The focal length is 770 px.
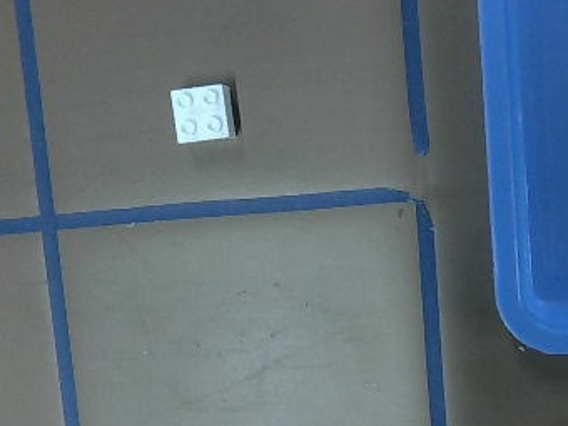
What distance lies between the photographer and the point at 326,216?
1.584 ft

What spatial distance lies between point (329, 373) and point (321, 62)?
19.5cm

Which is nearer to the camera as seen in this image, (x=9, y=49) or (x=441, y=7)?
(x=441, y=7)

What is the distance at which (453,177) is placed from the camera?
46.7 cm

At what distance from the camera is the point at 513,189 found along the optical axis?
17.14 inches

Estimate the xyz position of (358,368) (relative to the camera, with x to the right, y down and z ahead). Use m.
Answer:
(0.047, 0.099, 0.487)

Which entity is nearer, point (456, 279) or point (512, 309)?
point (512, 309)

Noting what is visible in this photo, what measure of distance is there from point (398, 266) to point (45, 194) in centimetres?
23.0

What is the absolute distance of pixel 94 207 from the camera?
19.99 inches

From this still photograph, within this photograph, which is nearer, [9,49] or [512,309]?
[512,309]

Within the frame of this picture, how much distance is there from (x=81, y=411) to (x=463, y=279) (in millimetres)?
264

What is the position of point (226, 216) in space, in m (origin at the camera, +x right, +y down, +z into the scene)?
(-0.036, 0.002, 0.494)

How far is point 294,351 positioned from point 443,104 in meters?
0.181

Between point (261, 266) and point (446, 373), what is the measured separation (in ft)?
0.443

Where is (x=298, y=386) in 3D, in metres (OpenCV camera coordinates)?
(0.009, 0.111, 0.494)

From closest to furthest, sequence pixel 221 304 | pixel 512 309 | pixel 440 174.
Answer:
1. pixel 512 309
2. pixel 440 174
3. pixel 221 304

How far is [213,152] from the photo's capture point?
19.37 inches

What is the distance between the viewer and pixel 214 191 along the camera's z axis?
494mm

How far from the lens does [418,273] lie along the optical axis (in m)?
0.475

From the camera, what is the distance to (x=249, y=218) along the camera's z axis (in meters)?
0.491

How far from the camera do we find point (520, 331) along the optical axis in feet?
1.436

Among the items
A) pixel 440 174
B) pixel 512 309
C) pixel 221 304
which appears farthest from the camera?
pixel 221 304

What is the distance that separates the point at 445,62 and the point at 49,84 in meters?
0.248
